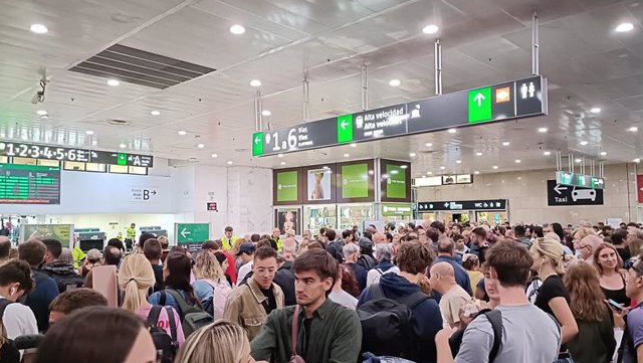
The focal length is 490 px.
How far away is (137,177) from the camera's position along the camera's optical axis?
62.6 ft

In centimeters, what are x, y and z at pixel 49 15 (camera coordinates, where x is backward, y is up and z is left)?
(-568, 195, 320)

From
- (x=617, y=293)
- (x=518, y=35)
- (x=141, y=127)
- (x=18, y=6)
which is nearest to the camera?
(x=617, y=293)

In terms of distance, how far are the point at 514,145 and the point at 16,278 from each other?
604 inches

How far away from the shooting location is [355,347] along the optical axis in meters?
2.32

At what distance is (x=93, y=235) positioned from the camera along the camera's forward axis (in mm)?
11566

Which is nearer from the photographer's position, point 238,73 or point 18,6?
point 18,6

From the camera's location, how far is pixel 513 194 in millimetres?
25967

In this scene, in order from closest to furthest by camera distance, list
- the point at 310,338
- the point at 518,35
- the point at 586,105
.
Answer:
the point at 310,338
the point at 518,35
the point at 586,105

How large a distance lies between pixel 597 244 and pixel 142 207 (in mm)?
17505

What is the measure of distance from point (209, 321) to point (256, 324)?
0.44 meters

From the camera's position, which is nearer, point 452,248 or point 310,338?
point 310,338

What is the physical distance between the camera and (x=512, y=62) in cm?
774

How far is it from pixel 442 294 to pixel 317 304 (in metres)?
1.72

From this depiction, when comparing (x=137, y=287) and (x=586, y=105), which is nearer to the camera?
(x=137, y=287)

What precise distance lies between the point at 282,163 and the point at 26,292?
17.1 meters

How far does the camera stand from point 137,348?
97 cm

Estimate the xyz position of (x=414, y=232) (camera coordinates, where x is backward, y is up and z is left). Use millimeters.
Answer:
(-8539, -897, -1624)

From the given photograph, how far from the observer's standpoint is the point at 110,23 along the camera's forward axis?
19.4 ft

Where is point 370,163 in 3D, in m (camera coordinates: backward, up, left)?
(-18.91, 0.70, -1.88)

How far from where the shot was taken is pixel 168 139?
567 inches

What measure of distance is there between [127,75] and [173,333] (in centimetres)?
603

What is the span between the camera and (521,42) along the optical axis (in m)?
6.85
